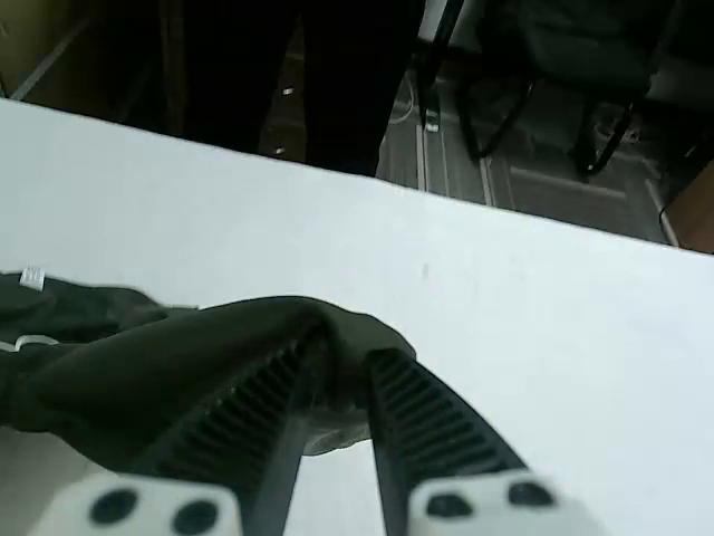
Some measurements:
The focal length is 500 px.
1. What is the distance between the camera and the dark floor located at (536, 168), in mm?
1722 mm
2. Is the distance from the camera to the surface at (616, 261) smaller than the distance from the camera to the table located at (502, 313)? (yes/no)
No
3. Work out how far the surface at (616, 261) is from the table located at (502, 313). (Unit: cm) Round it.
17 cm
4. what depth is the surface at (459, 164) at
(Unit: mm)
1638 mm
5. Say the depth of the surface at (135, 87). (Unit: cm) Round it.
160 cm
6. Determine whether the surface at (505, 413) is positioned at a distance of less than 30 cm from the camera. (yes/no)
No
